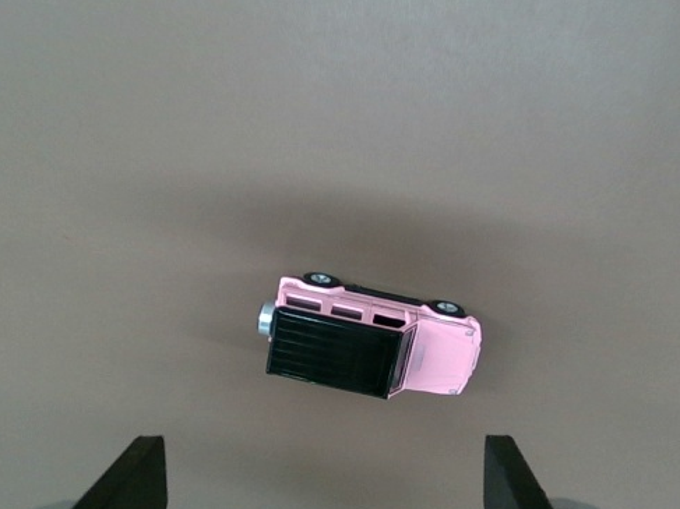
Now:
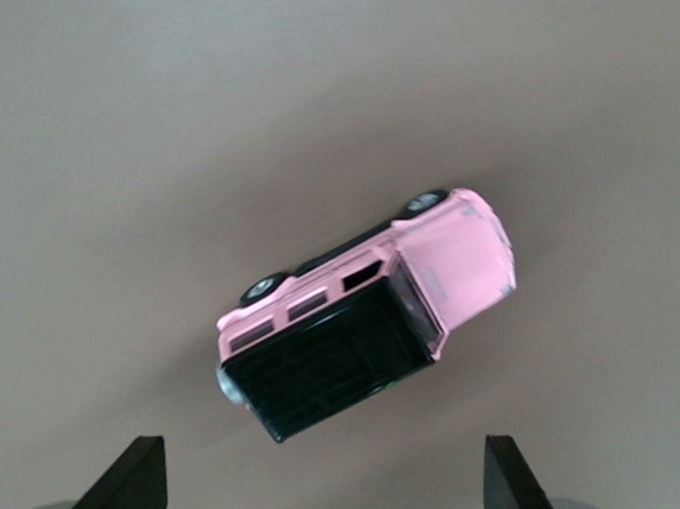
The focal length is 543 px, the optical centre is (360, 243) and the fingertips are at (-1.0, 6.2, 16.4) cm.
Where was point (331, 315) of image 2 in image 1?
[357, 329]
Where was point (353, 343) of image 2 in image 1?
[356, 354]
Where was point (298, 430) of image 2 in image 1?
[283, 374]
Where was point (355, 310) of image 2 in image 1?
[372, 337]
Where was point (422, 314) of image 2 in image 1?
[399, 367]
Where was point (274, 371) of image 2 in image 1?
[300, 334]
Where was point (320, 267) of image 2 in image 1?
[364, 295]
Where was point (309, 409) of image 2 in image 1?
[301, 367]
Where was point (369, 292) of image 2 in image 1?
[387, 333]
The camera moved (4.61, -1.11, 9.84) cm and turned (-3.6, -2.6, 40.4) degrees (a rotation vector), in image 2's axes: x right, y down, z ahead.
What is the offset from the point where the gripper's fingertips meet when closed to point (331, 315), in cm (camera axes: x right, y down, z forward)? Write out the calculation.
Same point in image 1: (357, 329)
Lens distortion: small
With the camera's turn undone = (357, 329) rotated by (3.6, 2.6, -40.4) degrees = (424, 271)
Disparity in x = 424 − 331 = 93 px
Pixels from centre = 424 − 360 = 64 px
Depth = (focal length × move right − pixels from centre × move ahead) ÷ disparity = (543 × 4.61 − 64 × 9.84) ÷ 93 = (2503.23 − 629.76) ÷ 93 = 1873.47 ÷ 93 = 20.1 cm
Right of the camera = (x − centre x) × depth ÷ focal length = (331 − 360) × 20.1 ÷ 543 = -1.1 cm
Down from the camera = (y − centre y) × depth ÷ focal length = (315 − 243) × 20.1 ÷ 543 = 2.7 cm
From the fingertips = (right, down, depth) − fingertips = (-1.1, 2.7, 20.1) − (-1.0, 6.2, 16.4) = (-0.1, -3.5, 3.7) cm
Between the fingers? no
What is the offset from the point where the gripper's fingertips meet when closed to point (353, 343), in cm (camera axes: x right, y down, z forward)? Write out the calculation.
Same point in image 1: (356, 354)
Lens distortion: small
With the camera's turn undone = (356, 354) rotated by (3.6, 2.6, -40.4) degrees = (440, 290)
Disparity in x = 440 − 353 = 87 px
Pixels from centre = 440 − 360 = 80 px
Depth = (focal length × move right − pixels from centre × move ahead) ÷ disparity = (543 × 4.61 − 80 × 9.84) ÷ 87 = (2503.23 − 787.2) ÷ 87 = 1716.03 ÷ 87 = 19.7 cm
Right of the camera = (x − centre x) × depth ÷ focal length = (353 − 360) × 19.7 ÷ 543 = -0.3 cm
Down from the camera = (y − centre y) × depth ÷ focal length = (343 − 243) × 19.7 ÷ 543 = 3.6 cm
From the fingertips = (right, down, depth) − fingertips = (-0.3, 3.6, 19.7) − (-1.0, 6.2, 16.4) = (0.7, -2.6, 3.3) cm
Between the fingers? no
